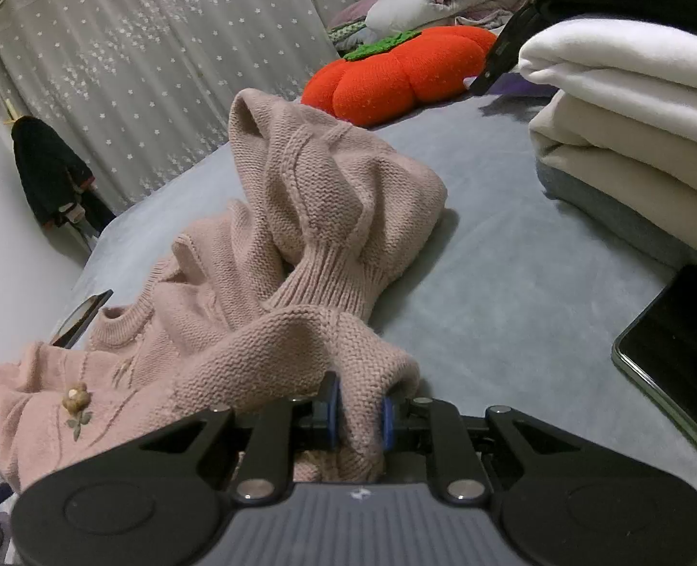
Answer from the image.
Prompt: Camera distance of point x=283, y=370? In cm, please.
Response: 13.4

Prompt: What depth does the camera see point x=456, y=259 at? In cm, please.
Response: 21.4

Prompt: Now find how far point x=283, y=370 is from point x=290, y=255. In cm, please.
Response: 7.9

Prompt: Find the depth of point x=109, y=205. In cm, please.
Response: 200.6

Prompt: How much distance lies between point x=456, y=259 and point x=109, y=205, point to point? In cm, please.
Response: 252.1

